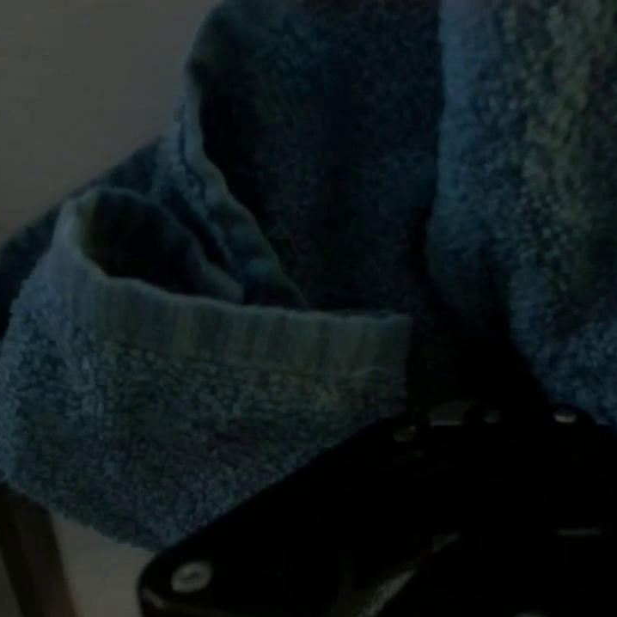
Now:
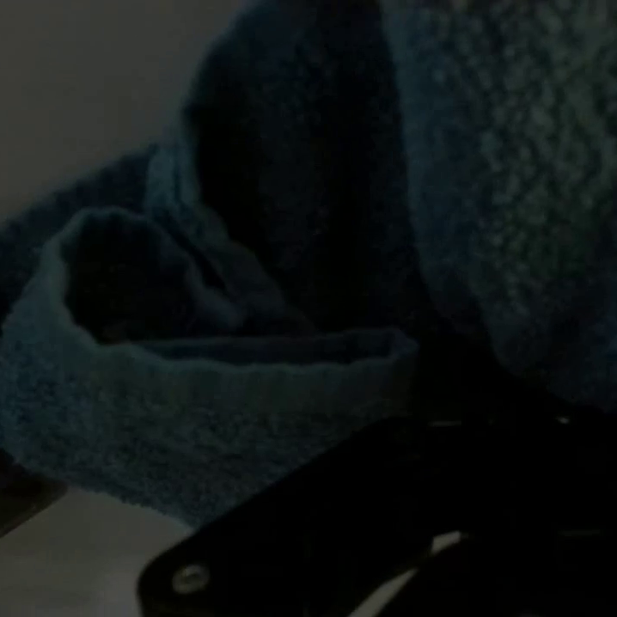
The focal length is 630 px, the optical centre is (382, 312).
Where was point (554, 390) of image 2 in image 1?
moved
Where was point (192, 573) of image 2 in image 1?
on the gripper
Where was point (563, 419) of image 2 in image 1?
on the gripper
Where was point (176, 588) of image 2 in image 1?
on the gripper
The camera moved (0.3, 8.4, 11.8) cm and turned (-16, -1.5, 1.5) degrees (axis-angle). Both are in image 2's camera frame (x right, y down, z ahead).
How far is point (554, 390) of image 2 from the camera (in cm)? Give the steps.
Same point in image 1: it moved, so can't triangulate
Estimated depth ~ 12.5 cm
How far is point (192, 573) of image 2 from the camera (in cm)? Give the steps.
Same point in image 1: it moves with the camera, so can't triangulate
Estimated depth ~ 8.6 cm
